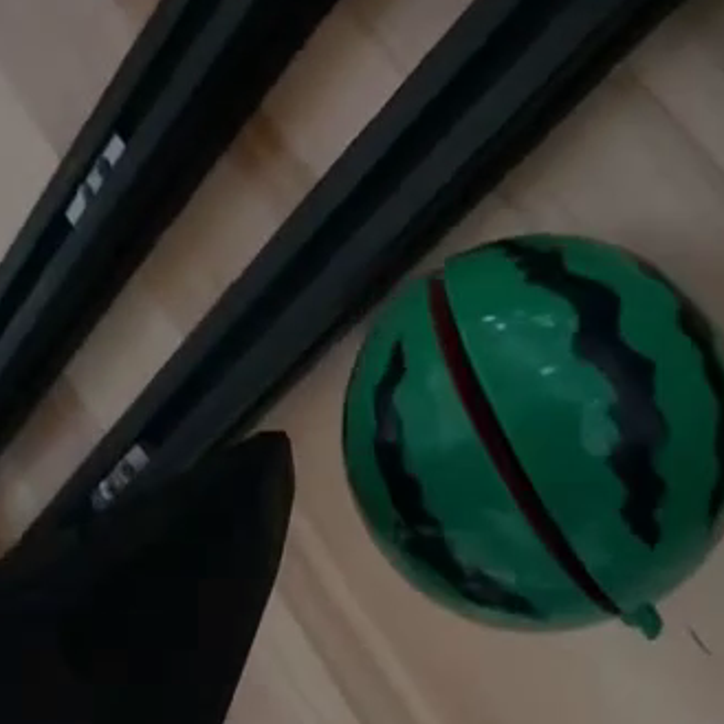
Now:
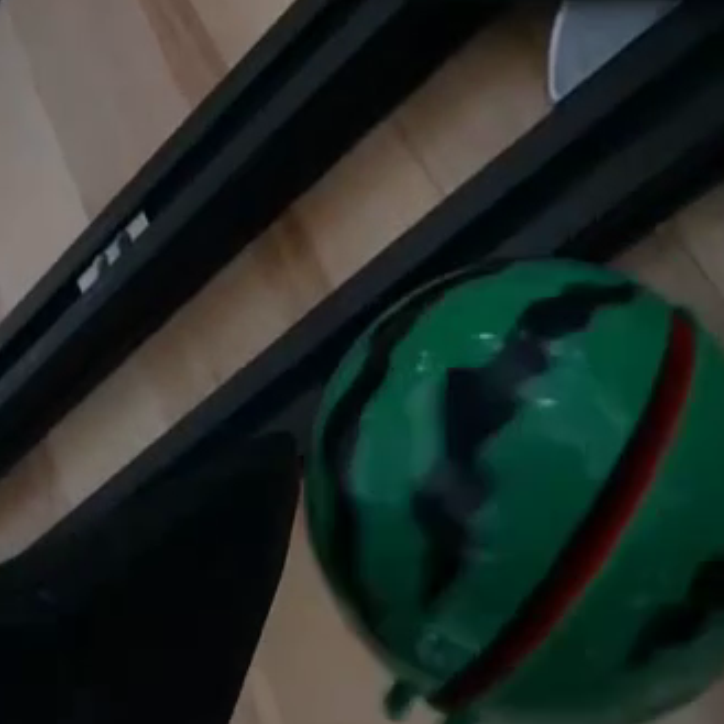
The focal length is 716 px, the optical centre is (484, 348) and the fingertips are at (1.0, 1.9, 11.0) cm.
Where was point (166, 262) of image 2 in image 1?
[147, 183]
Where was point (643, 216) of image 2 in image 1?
[601, 57]
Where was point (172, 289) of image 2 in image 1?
[160, 205]
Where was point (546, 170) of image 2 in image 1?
[505, 28]
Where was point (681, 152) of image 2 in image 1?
out of view
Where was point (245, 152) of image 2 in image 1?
[207, 59]
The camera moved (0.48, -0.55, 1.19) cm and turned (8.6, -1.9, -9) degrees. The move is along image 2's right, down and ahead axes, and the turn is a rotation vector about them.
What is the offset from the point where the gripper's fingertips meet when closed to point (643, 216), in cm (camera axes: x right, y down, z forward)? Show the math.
Same point in image 1: (601, 57)
Lens distortion: small
Corrected for the turn = (601, 57) rotated by (-8.6, 1.9, 9) degrees = (654, 196)
Shift in y = 196 − 216 = -20 px
Pixels from centre = 196 − 348 = -152 px
Depth = (focal length × move down − pixels from centre × move ahead) ÷ shift = (716 × (-0.55) − (-152) × 1.19) ÷ (-20) = (-393.8 − (-180.88)) ÷ (-20) = -212.92 ÷ (-20) = 10.6 cm
Right of the camera = (x − centre x) × depth ÷ focal length = (643 − 484) × 10.6 ÷ 716 = 2.4 cm
Down from the camera = (y − centre y) × depth ÷ focal length = (216 − 348) × 10.6 ÷ 716 = -2.0 cm
Offset = (right, down, depth) − fingertips = (2.4, -2.0, 10.6) − (1.0, 1.9, 11.0) = (1.4, -3.9, -0.4) cm
Is that point where the fingertips would close? no
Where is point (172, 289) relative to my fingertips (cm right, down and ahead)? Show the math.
Same point in image 1: (160, 205)
Lens distortion: small
Corrected for the turn = (160, 205) rotated by (-8.6, 1.9, 9) degrees = (212, 270)
Shift in x = 212 − 172 = 40 px
Pixels from centre = 212 − 484 = -272 px
Depth = (focal length × move right − pixels from centre × move ahead) ÷ shift = (716 × 0.48 − (-272) × 1.19) ÷ 40 = (343.68 − (-323.68)) ÷ 40 = 667.36 ÷ 40 = 16.7 cm
Right of the camera = (x − centre x) × depth ÷ focal length = (172 − 484) × 16.7 ÷ 716 = -7.3 cm
Down from the camera = (y − centre y) × depth ÷ focal length = (289 − 348) × 16.7 ÷ 716 = -1.4 cm
Offset = (right, down, depth) − fingertips = (-7.3, -1.4, 16.7) − (1.0, 1.9, 11.0) = (-8.3, -3.3, 5.7) cm
Is that point where the fingertips would close? no
